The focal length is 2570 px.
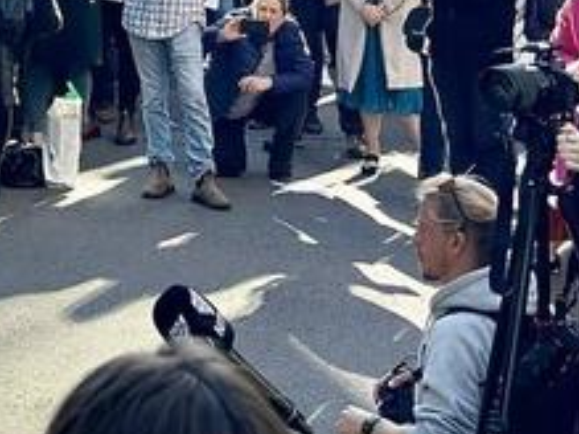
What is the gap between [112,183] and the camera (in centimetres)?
1429

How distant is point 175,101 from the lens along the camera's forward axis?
13.7 meters

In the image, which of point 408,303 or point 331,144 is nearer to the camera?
point 408,303

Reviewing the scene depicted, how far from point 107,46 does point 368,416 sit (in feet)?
34.3

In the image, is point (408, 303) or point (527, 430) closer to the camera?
point (527, 430)

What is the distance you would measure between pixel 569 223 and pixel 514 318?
1.31 ft

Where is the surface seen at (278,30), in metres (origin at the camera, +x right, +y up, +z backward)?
(-0.06, 1.05, -14.46)

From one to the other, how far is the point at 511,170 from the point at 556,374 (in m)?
0.50

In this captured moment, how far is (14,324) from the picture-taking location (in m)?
10.5

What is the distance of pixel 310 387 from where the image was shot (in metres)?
9.35

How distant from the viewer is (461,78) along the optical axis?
1309 cm

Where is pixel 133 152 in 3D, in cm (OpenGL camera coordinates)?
(-95, 39, -1564)

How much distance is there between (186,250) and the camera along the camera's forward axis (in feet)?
40.2

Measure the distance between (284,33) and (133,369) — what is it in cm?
1177

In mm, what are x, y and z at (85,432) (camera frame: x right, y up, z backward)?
(-214, -226, -2709)

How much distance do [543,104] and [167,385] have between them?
2851mm

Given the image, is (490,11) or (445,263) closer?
(445,263)

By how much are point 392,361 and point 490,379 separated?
14.7ft

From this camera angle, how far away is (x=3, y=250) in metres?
12.2

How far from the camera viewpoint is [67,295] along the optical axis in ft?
36.4

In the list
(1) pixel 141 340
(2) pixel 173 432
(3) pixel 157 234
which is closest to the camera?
(2) pixel 173 432

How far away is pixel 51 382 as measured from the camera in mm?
9429

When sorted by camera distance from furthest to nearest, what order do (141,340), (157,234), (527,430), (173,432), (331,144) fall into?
(331,144)
(157,234)
(141,340)
(527,430)
(173,432)
